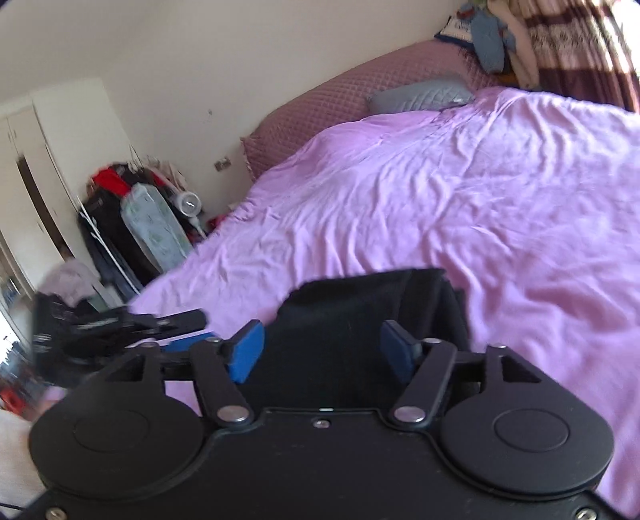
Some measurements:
Q: distance camera the clothes rack at pixel [132, 224]
[m]
A: 1.76 m.
Q: Estimate the depth separation of the quilted headboard at pixel [320, 116] relative to the grey pillow at pixel [420, 96]. [m]
A: 0.46 m.
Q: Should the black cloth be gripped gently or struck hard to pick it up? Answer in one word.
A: Gently
Q: How far does the camera sit from the surface at [301, 274]? [m]
A: 0.55 m.
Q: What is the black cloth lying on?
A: The pink-purple bedding
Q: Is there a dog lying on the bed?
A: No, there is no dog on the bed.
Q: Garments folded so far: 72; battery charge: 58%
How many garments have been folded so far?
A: 72 garments
